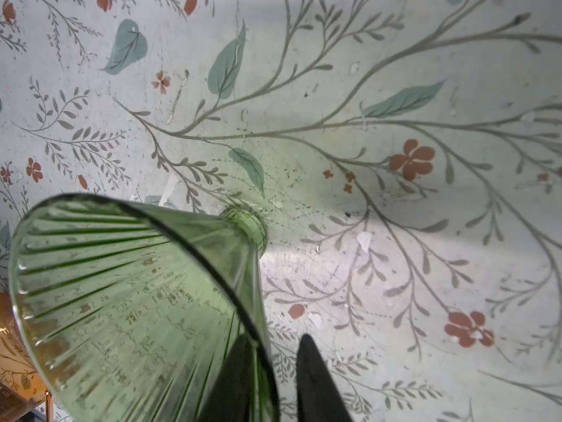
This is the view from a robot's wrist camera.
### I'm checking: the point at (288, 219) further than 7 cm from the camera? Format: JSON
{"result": true}

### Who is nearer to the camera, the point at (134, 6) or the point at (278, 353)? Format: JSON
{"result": "point at (134, 6)"}

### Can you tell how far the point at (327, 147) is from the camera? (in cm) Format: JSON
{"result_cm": 12.4}

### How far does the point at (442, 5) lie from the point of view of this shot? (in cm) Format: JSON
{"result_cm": 9.5}

